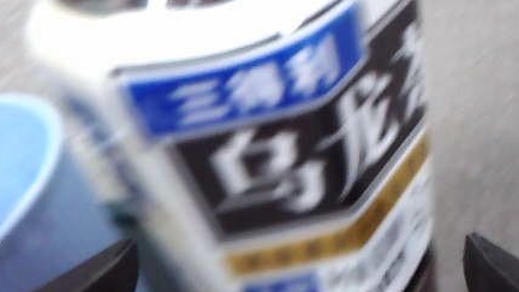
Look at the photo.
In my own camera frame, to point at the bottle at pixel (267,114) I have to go up.
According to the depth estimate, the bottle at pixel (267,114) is 7 centimetres from the camera.
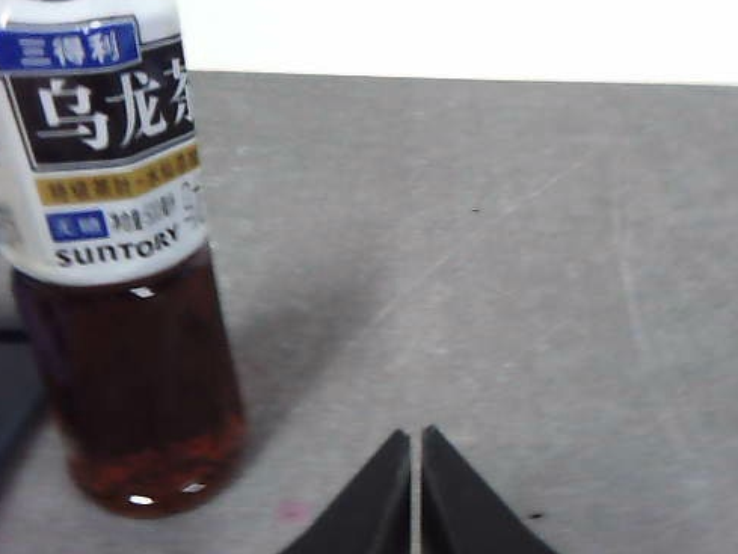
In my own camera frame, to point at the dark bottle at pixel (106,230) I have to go up.
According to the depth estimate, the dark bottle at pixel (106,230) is 18 centimetres from the camera.
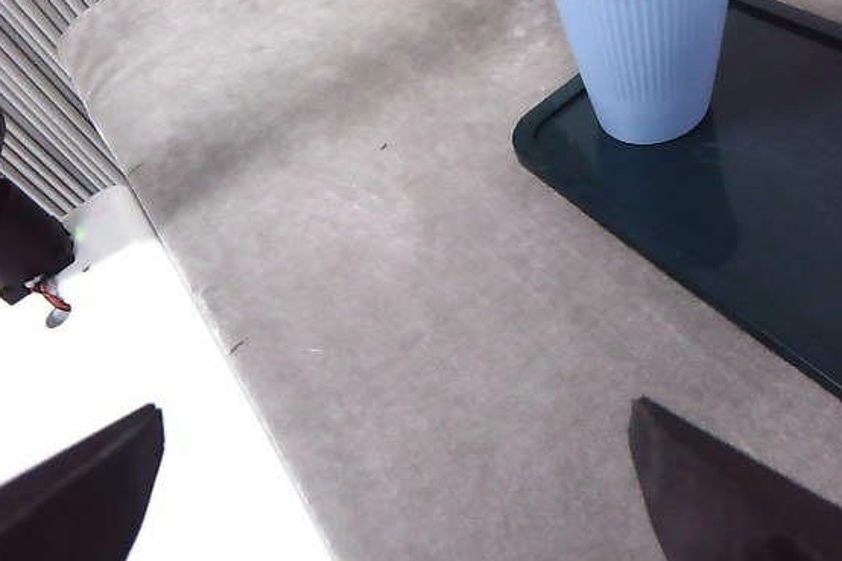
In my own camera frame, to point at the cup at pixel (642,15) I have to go up.
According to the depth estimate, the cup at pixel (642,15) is 29 centimetres from the camera.
